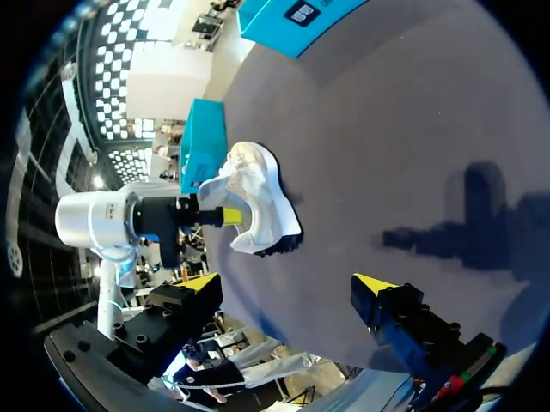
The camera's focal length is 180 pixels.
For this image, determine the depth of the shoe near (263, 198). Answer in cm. 32.2
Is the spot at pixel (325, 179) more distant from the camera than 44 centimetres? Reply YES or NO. NO
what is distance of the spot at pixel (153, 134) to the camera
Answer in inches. 189.8
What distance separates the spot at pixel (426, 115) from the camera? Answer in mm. 145
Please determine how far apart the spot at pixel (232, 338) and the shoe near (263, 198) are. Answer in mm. 4057
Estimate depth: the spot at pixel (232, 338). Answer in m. 3.054
